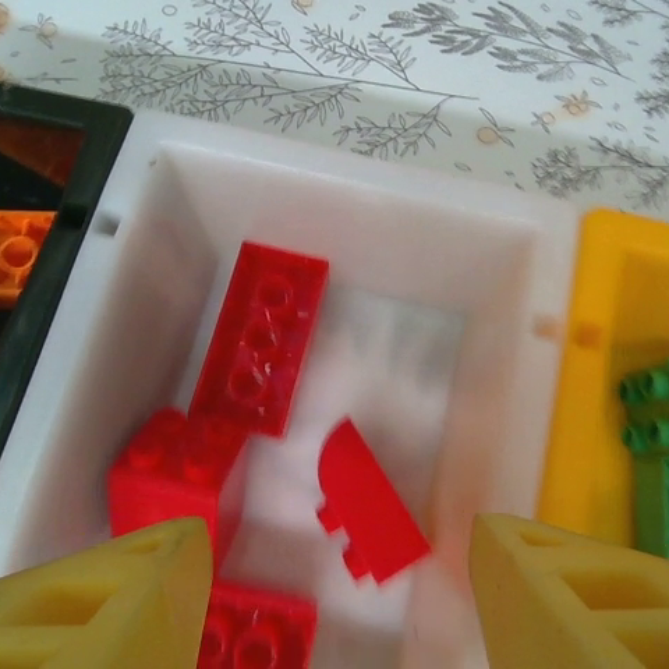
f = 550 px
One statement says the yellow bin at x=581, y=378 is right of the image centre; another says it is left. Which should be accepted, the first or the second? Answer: the first
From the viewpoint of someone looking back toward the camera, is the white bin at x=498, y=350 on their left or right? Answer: left
